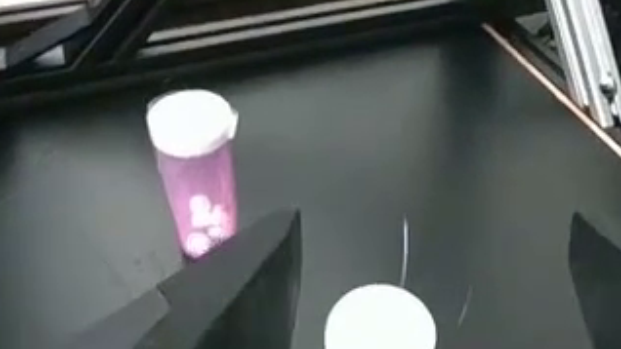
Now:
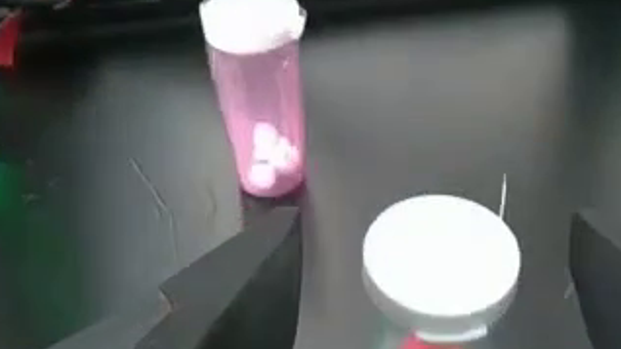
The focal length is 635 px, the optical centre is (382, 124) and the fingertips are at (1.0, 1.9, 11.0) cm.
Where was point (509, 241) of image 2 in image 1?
[425, 316]
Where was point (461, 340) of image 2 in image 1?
out of view
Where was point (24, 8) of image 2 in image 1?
out of view
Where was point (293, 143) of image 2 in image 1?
[227, 210]
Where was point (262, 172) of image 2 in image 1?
[201, 239]
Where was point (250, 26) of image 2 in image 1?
[192, 132]
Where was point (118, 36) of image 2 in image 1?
[33, 104]
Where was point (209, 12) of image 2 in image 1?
[154, 121]
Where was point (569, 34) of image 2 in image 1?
[442, 72]
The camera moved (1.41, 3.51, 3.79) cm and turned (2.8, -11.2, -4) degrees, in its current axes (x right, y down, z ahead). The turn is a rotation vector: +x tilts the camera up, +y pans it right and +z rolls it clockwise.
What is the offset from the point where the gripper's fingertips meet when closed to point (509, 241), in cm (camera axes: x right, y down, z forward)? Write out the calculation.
Same point in image 1: (425, 316)
Lens distortion: small
With the camera's turn undone = (425, 316) rotated by (-2.8, 11.2, 4) degrees = (539, 364)
Parallax in y = 364 − 241 = 123 px
Pixels from centre = 364 − 124 = 240 px
Depth = (focal length × move down − pixels from centre × move ahead) ÷ parallax = (635 × 3.51 − 240 × 3.79) ÷ 123 = (2228.85 − 909.6) ÷ 123 = 1319.25 ÷ 123 = 10.7 cm
Right of the camera = (x − centre x) × depth ÷ focal length = (509 − 382) × 10.7 ÷ 635 = 2.1 cm
Down from the camera = (y − centre y) × depth ÷ focal length = (241 − 124) × 10.7 ÷ 635 = 2.0 cm
Offset = (right, down, depth) − fingertips = (2.1, 2.0, 10.7) − (1.0, 1.9, 11.0) = (1.1, 0.1, -0.3) cm
Between the fingers? yes
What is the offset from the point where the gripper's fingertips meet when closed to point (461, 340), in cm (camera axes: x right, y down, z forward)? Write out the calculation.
Same point in image 1: out of view, so can't triangulate
Depth by eye ≈ 9.9 cm
Right of the camera = (x − centre x) × depth ÷ focal length = (461 − 382) × 9.9 ÷ 635 = 1.2 cm
Down from the camera = (y − centre y) × depth ÷ focal length = (340 − 124) × 9.9 ÷ 635 = 3.4 cm
Offset = (right, down, depth) − fingertips = (1.2, 3.4, 9.9) − (1.0, 1.9, 11.0) = (0.2, 1.5, -1.1) cm
Between the fingers? maybe
